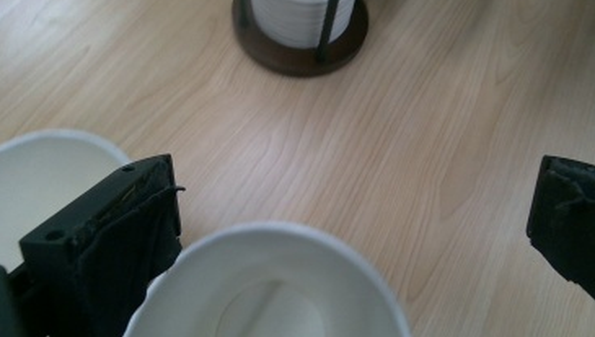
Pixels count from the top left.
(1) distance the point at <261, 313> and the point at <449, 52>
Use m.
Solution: 0.243
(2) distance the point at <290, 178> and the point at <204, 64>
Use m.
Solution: 0.110
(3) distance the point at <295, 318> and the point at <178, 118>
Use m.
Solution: 0.153
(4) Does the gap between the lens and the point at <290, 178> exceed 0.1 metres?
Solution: yes
